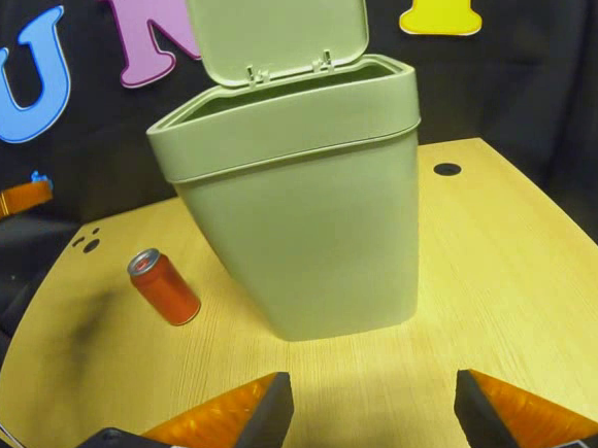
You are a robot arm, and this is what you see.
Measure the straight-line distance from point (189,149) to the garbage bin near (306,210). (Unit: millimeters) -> 100 mm
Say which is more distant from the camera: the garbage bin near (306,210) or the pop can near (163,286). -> the pop can
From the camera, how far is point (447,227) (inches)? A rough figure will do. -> 18 in
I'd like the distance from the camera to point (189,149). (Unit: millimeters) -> 212 mm
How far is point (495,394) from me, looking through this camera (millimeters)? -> 97 mm
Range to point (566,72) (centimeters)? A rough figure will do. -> 46 cm
